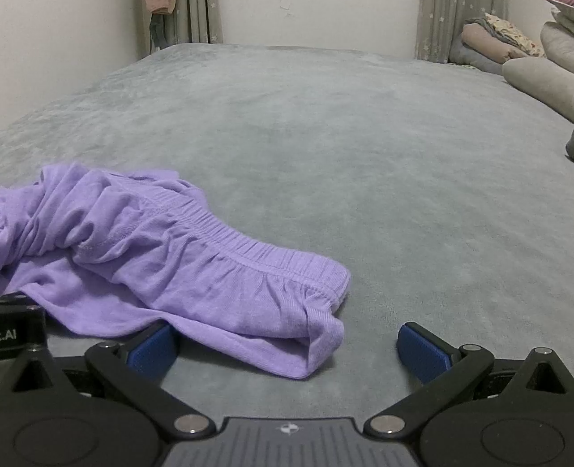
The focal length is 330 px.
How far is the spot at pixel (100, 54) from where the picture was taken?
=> 154.0 centimetres
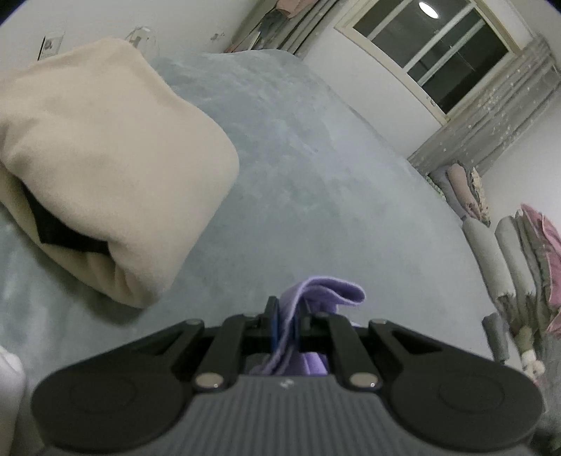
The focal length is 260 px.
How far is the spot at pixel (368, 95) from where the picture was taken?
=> 199.8 centimetres
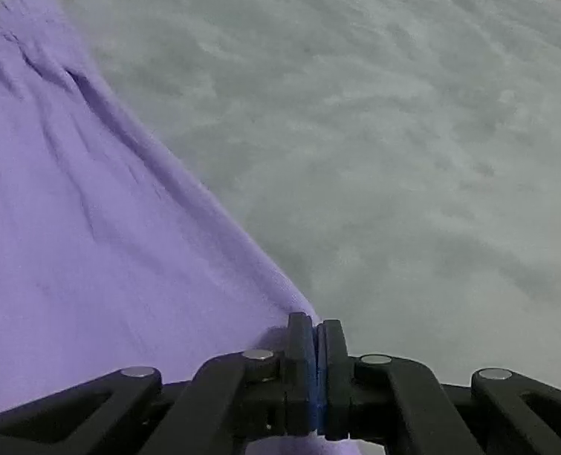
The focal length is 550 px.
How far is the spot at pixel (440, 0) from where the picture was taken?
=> 51.4 centimetres
